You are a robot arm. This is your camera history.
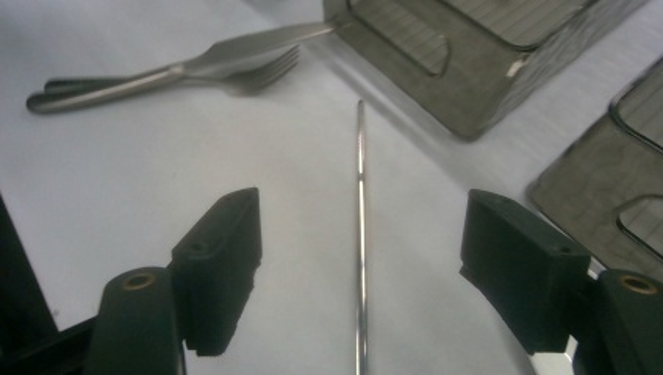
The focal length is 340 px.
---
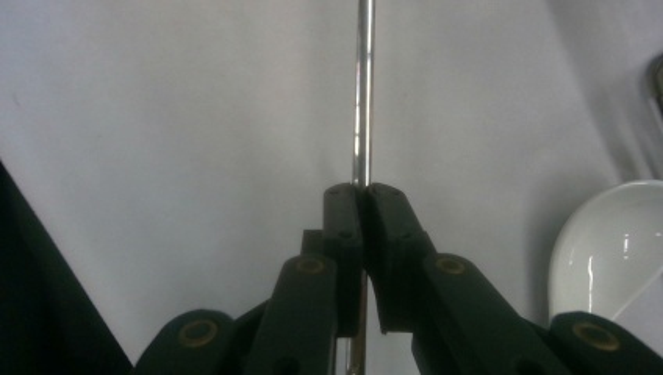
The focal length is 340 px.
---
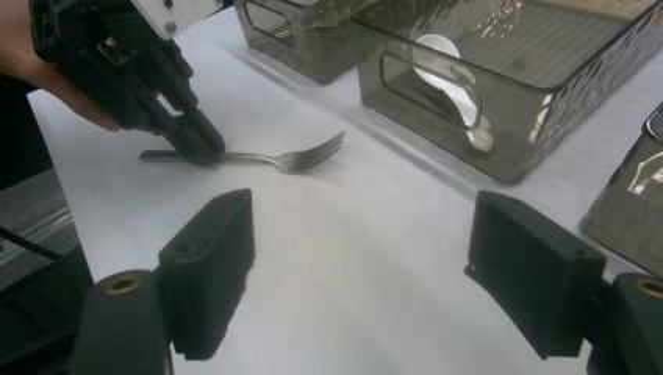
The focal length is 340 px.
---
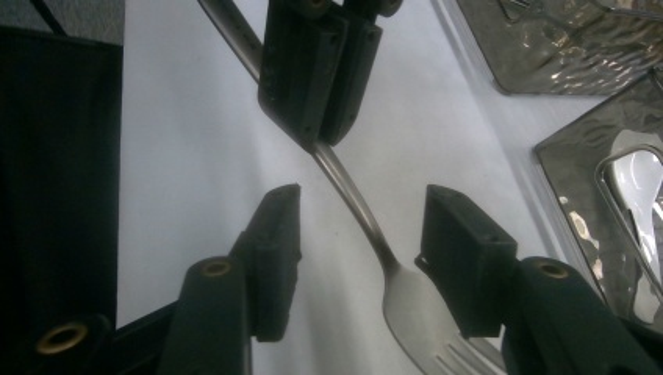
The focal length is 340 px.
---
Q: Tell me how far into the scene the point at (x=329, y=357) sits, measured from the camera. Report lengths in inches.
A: 5 inches
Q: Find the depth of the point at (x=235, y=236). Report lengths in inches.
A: 6 inches
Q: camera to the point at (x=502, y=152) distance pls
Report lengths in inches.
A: 9 inches
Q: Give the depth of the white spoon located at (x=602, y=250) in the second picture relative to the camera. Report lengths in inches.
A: 5 inches
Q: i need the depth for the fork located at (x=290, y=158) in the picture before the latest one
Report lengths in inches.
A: 11 inches
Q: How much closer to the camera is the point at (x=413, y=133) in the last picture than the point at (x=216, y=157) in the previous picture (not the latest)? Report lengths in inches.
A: 3 inches
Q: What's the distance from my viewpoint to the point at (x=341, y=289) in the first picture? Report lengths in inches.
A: 7 inches
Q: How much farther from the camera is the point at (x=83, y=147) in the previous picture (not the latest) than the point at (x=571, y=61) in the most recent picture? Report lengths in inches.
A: 4 inches
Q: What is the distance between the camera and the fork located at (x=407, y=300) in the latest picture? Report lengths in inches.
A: 4 inches
